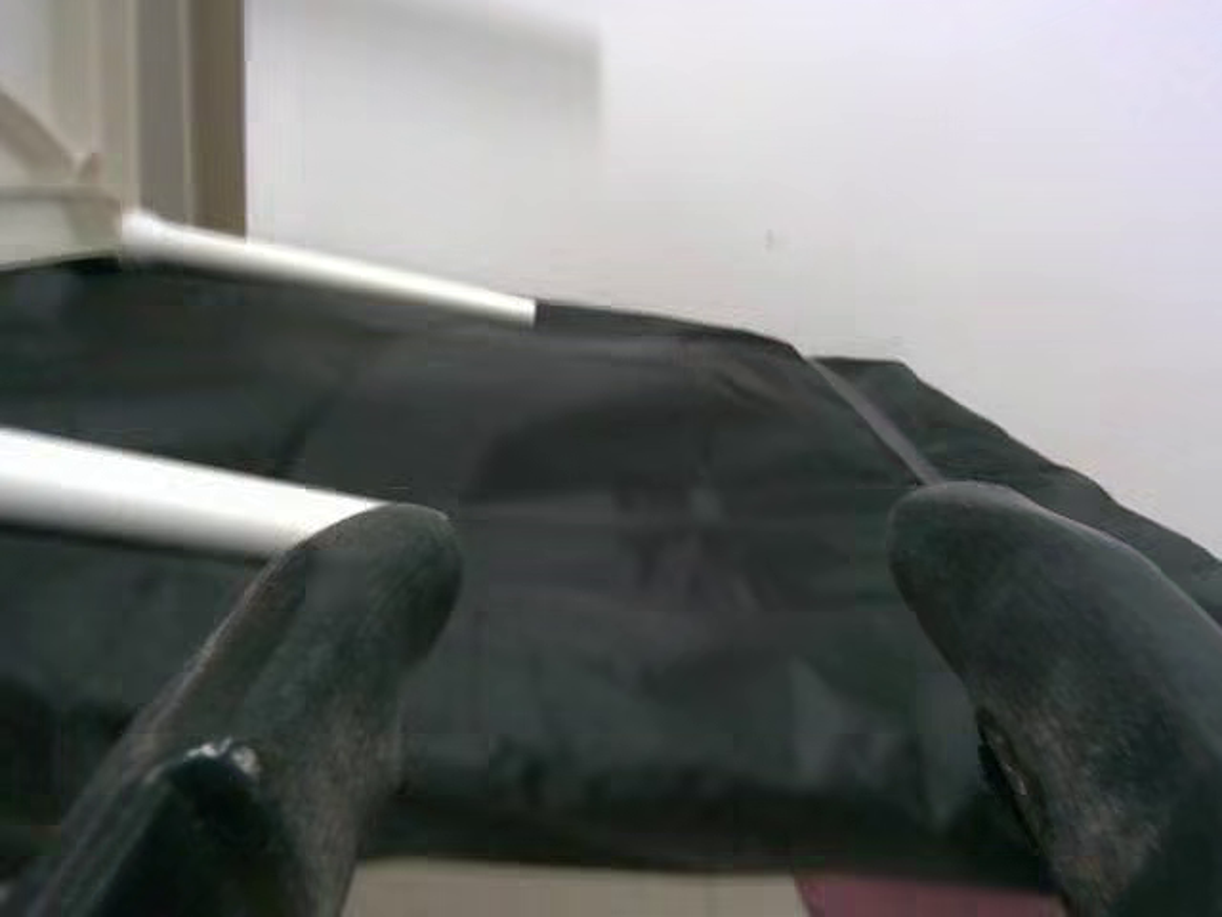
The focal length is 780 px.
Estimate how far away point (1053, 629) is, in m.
0.070
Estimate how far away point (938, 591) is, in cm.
9.0
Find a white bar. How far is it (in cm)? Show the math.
Location: (146, 237)
Endpoints: (121, 232), (533, 300)
Size in the image = √((533 − 121)² + (300 − 232)²) = 418 px
Physical size ≈ 36.1 cm
Distance = focal length × physical size ÷ size in the image = 780 × 36.1 ÷ 418 = 67.4 cm
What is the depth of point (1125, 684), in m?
0.062
